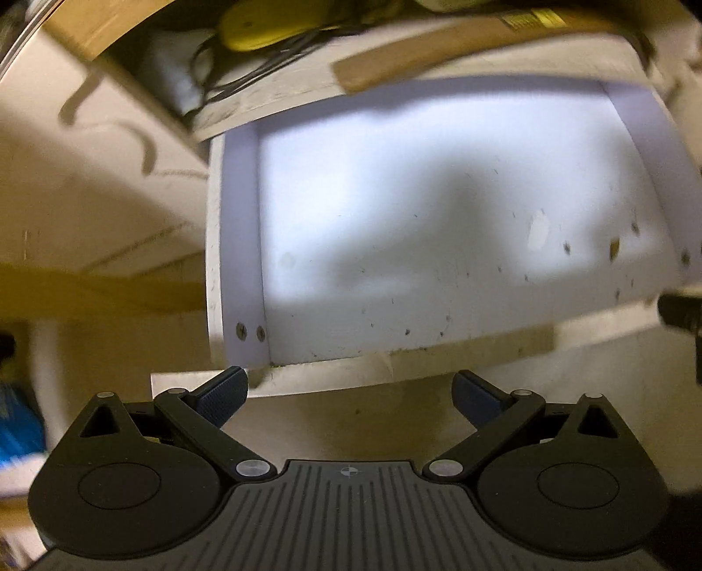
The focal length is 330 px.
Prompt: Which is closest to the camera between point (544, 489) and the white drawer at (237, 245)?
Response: Point (544, 489).

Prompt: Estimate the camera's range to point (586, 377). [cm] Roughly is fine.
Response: Roughly 28 cm.

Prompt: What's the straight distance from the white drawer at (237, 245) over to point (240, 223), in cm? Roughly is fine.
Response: Roughly 2 cm.

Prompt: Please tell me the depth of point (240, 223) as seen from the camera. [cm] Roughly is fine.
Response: Roughly 25 cm.

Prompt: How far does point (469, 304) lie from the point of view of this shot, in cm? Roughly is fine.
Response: Roughly 24 cm.

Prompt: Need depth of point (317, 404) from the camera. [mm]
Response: Roughly 318 mm.

